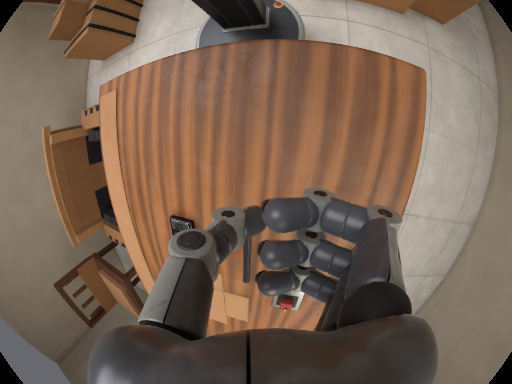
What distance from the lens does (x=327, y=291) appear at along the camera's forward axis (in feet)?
0.357

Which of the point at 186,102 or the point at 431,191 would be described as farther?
the point at 431,191

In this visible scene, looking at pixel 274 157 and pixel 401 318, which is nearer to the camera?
pixel 401 318

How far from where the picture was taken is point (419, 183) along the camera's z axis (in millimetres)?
899

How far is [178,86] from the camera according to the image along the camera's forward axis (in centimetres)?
34.3

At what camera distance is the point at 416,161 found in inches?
10.46

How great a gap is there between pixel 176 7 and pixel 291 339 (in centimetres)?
189.9

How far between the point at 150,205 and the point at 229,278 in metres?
0.334

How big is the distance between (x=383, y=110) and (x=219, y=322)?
0.940 metres

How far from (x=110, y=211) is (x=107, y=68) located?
1.634m

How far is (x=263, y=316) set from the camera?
0.555m

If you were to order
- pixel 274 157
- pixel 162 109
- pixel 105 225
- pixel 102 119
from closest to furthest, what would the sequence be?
pixel 274 157
pixel 162 109
pixel 102 119
pixel 105 225

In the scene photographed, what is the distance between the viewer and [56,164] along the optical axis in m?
0.922

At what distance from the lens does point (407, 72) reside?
8.24 inches

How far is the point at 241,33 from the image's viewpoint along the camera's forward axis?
0.671 m

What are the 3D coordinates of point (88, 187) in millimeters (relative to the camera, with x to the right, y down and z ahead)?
(-1764, -47, 1338)

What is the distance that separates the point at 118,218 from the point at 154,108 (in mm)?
484

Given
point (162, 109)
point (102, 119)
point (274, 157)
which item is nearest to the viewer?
point (274, 157)

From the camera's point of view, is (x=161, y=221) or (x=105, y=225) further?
(x=105, y=225)

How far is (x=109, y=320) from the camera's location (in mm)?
1768

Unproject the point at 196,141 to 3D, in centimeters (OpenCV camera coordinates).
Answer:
(-13.3, -11.3, 38.1)

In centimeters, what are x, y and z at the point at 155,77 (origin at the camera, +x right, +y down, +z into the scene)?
(-25.5, -29.0, 34.7)

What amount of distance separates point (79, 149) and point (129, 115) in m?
1.585
